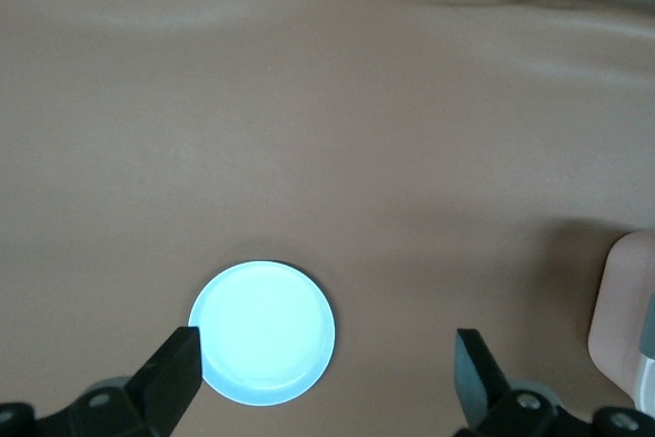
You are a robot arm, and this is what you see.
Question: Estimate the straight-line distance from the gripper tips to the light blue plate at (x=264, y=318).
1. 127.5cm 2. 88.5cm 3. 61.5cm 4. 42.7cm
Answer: 4. 42.7cm

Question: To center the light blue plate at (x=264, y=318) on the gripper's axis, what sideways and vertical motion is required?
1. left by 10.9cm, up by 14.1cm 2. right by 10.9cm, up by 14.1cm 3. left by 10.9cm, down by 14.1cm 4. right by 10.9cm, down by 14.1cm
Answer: 3. left by 10.9cm, down by 14.1cm

